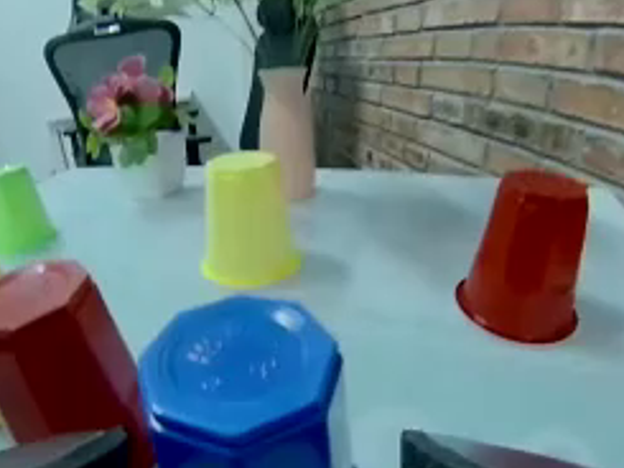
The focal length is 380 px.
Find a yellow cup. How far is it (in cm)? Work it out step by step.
Location: (245, 235)
Opposite edges: (207, 220), (286, 220)
Size in the image = 286 - 207 = 79 px
Physical size: about 5.1 cm
Depth = focal length * physical size / size in the image = 380 * 5.1 / 79 = 24.5 cm
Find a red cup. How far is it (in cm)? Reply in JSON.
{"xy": [518, 288], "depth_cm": 17.3}
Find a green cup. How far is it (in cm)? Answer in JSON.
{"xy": [19, 225], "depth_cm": 33.2}
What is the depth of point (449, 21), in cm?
59.8
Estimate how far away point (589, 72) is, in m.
0.351
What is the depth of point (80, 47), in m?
1.250
